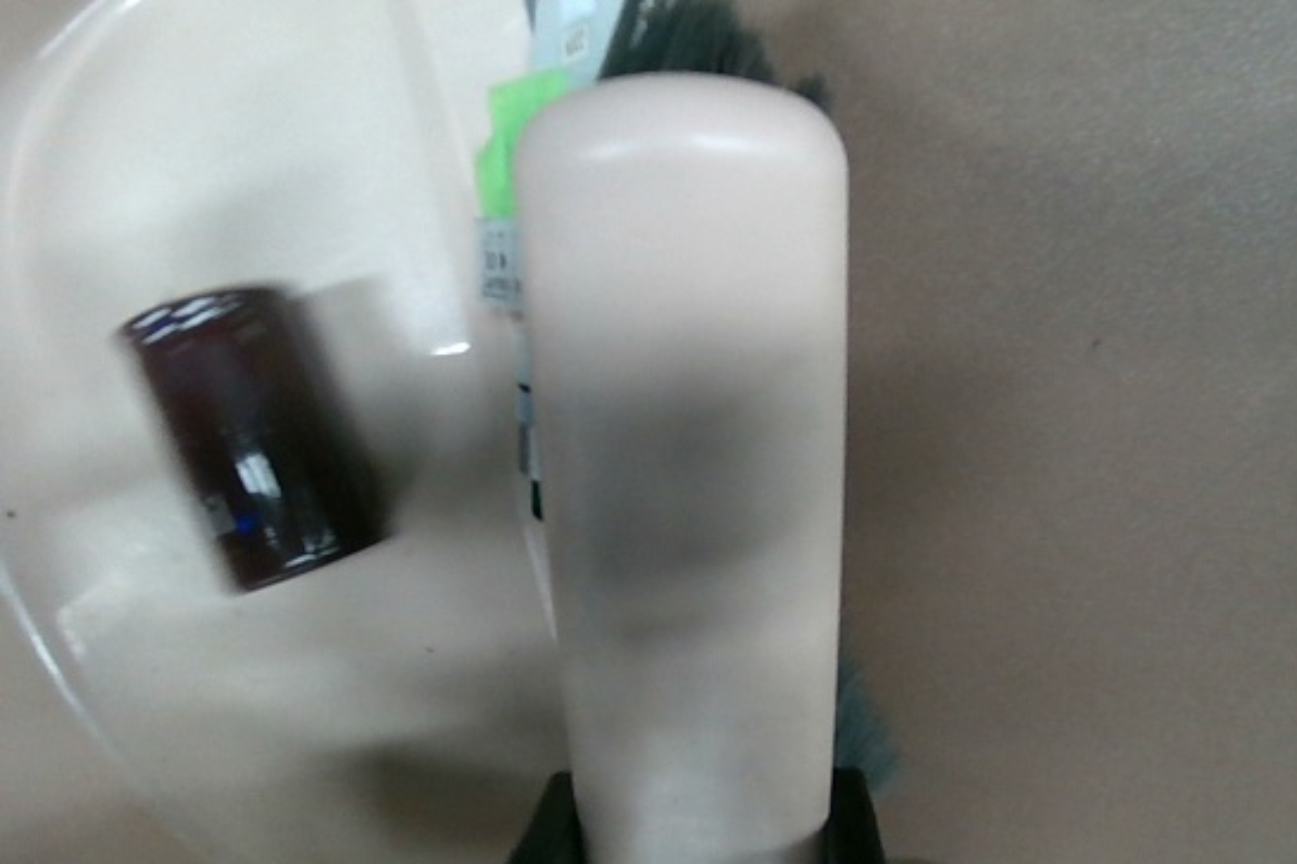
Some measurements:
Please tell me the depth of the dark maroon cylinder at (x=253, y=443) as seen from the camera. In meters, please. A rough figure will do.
0.17m
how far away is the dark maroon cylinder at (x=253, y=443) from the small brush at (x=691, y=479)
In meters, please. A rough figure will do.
0.10m
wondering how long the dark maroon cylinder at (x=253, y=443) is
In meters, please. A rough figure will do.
0.05m
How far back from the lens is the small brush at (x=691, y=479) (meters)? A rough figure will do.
0.12m
